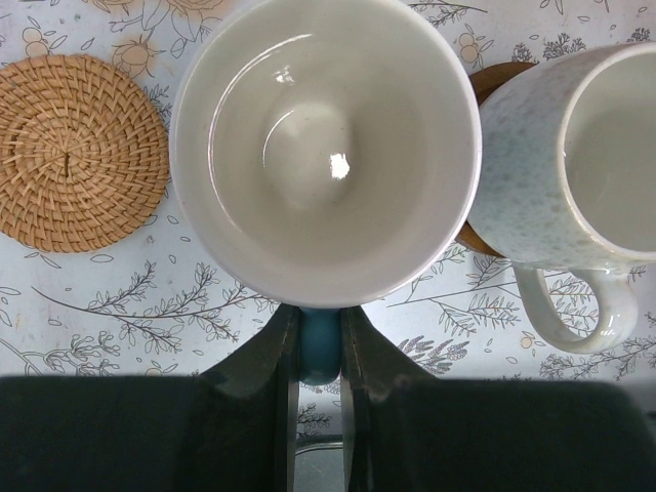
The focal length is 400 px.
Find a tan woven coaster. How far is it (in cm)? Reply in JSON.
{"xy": [77, 154], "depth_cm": 19.8}
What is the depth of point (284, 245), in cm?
12.4
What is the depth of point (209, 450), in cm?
3.9
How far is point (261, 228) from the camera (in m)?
0.12
